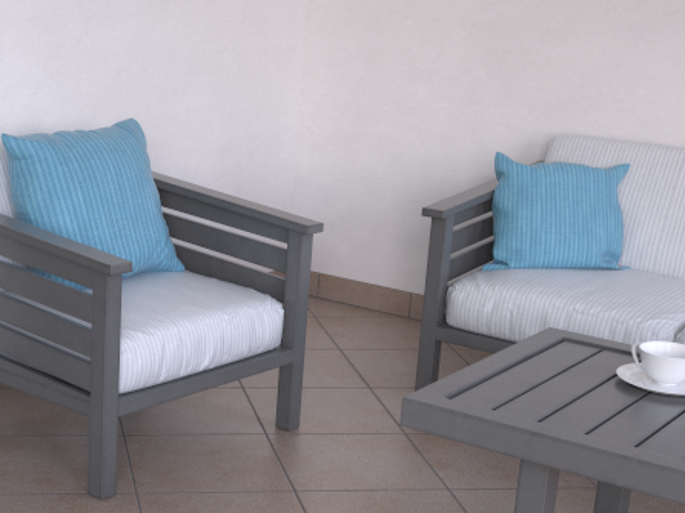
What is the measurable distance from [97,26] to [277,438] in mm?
1384

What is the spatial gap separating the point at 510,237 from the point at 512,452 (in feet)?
5.33

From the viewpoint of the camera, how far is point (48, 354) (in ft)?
10.7

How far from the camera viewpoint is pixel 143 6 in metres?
4.31

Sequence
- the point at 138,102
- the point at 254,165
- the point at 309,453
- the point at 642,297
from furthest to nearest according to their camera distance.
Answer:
the point at 254,165 → the point at 138,102 → the point at 642,297 → the point at 309,453

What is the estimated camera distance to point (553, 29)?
462 centimetres

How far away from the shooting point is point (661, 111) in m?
4.48

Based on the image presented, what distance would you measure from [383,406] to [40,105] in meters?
1.35

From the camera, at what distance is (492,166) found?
189 inches

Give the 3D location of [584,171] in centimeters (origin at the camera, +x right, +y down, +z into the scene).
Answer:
(72, -25, 424)

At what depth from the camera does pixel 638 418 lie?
2704mm

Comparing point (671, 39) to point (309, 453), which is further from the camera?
point (671, 39)

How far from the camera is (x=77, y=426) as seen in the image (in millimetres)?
3711

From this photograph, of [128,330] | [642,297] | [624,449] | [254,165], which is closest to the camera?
[624,449]

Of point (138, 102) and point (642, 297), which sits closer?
point (642, 297)

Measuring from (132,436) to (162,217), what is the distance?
612 millimetres

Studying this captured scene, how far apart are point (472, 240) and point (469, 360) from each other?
533 mm

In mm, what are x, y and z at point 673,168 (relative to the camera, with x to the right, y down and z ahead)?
(986, -260, 4267)

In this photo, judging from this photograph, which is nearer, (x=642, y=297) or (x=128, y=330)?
(x=128, y=330)

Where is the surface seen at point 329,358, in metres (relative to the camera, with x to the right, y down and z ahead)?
(-0.04, 0.34, 4.51)

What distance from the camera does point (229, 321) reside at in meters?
3.52

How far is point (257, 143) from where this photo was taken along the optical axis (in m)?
4.98

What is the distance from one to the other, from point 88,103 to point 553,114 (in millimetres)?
1555
